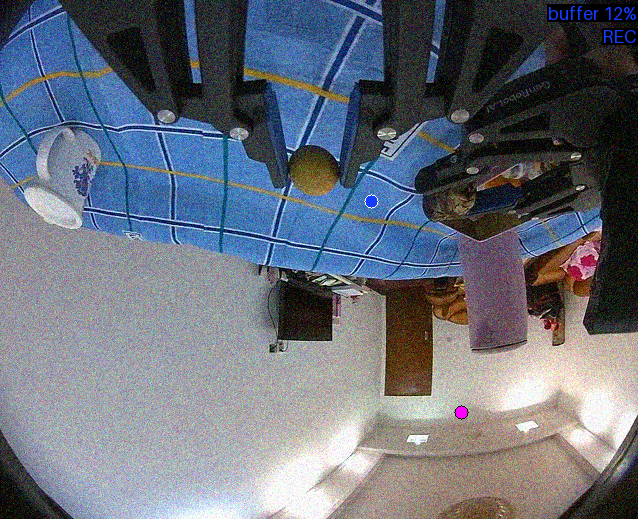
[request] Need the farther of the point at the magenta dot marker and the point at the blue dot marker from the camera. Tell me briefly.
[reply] It's the point at the magenta dot marker.
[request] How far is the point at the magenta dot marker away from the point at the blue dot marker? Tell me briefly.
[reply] It's about 15.3 ft.
